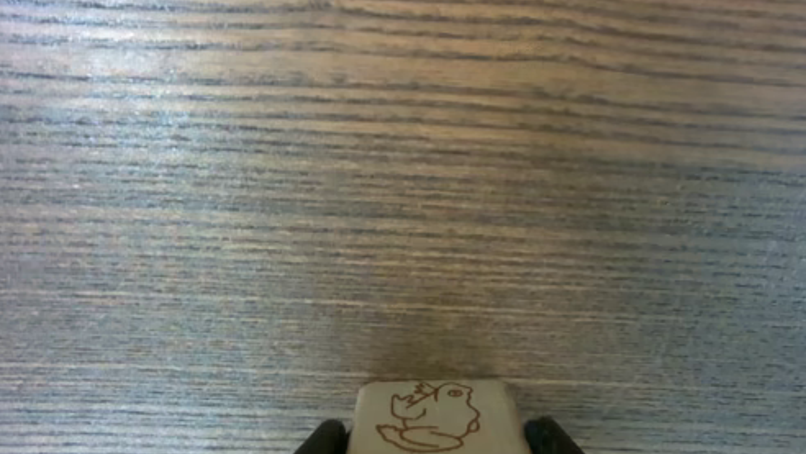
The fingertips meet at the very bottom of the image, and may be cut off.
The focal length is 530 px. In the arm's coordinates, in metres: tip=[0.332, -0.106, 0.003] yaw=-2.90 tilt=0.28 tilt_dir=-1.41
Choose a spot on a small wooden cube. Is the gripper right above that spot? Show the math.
Small wooden cube: pixel (436, 436)
Where the gripper would land: (435, 448)
Offset right in the picture ≈ 0.000 m
Offset up in the picture ≈ 0.007 m
Picture right, in the arm's axes = (cos(yaw), sin(yaw)) = (cos(-2.90), sin(-2.90)) = (-0.971, -0.239)
Picture up, in the arm's axes = (-sin(yaw), cos(yaw)) = (0.239, -0.971)
Move = offset right × picture right + offset up × picture up = 0.000 × (-0.971, -0.239) + 0.007 × (0.239, -0.971) = (0.002, -0.007) m
Target = tip + move = (0.332, -0.106) + (0.002, -0.007) = (0.334, -0.113) m
Length of the move = √(0.002² + (-0.007)²) = 0.007 m
Lined up (within 0.02 m)? 0.007 < 0.02, so yes
